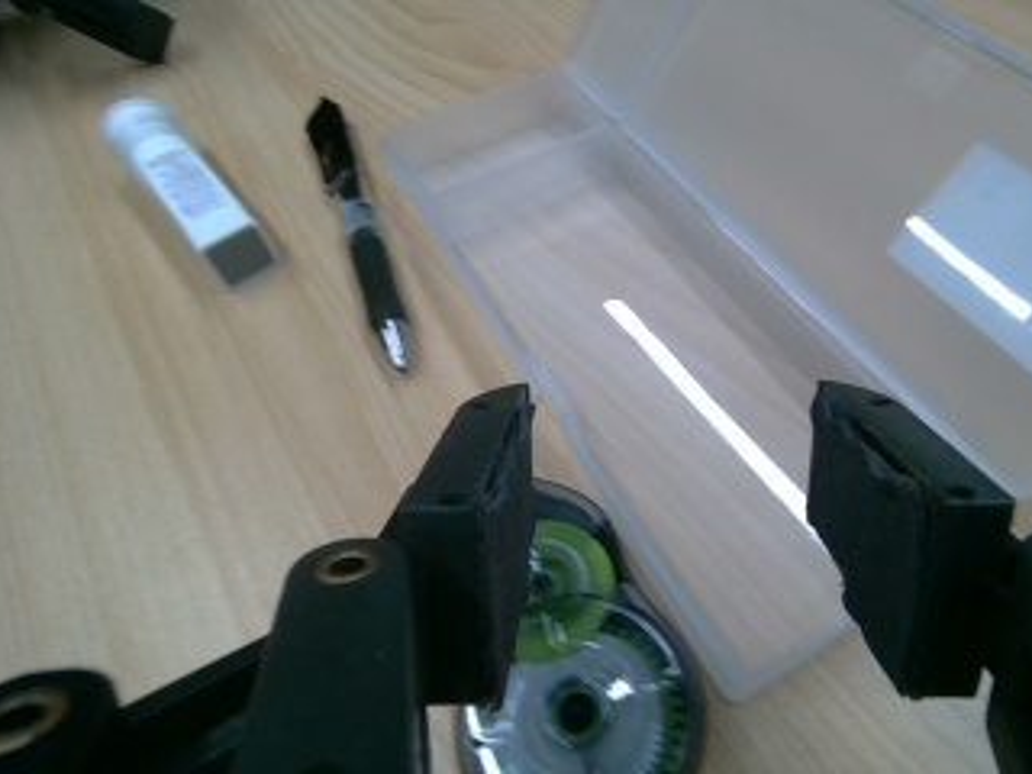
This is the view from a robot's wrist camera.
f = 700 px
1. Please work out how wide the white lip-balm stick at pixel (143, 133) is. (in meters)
0.02 meters
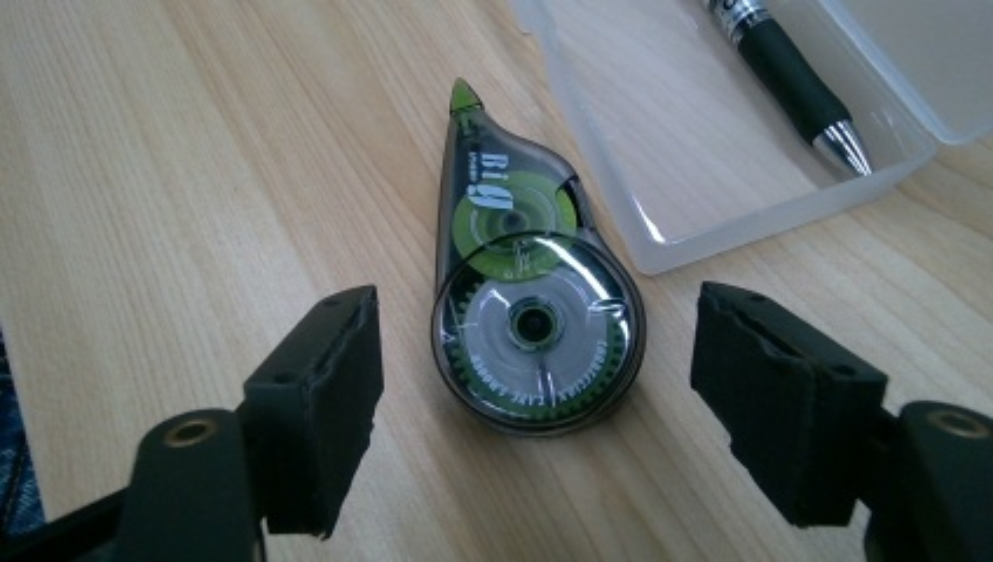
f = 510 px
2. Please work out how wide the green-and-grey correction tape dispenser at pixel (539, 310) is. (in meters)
0.04 meters
